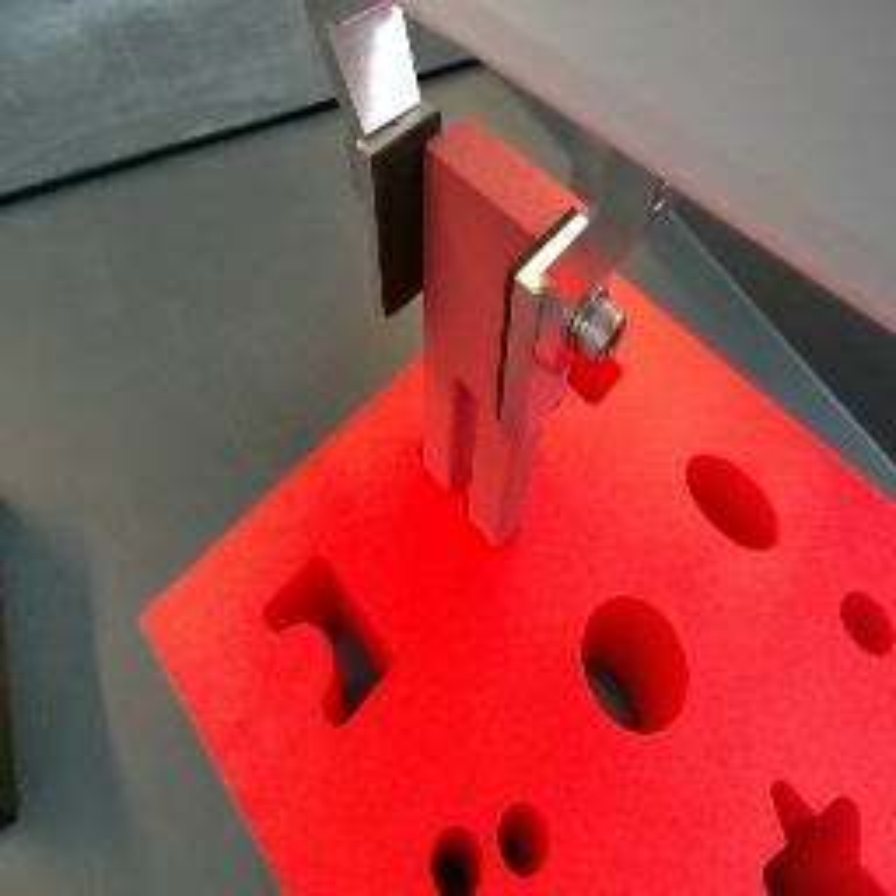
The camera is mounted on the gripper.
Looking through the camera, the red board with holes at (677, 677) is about 18.6 centimetres away.
